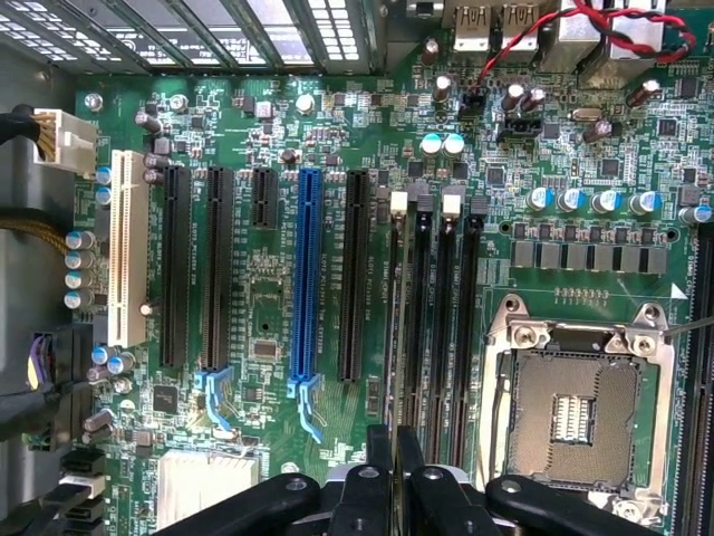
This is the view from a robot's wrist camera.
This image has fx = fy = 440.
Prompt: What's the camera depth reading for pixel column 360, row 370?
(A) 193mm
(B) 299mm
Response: A

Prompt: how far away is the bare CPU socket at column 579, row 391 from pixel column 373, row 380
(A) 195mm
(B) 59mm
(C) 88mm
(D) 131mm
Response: C

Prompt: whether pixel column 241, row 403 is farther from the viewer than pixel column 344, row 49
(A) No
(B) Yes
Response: B

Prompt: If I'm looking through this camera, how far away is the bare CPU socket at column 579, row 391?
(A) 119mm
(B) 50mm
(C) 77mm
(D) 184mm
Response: D

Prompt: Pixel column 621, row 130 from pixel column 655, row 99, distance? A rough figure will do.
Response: 17mm

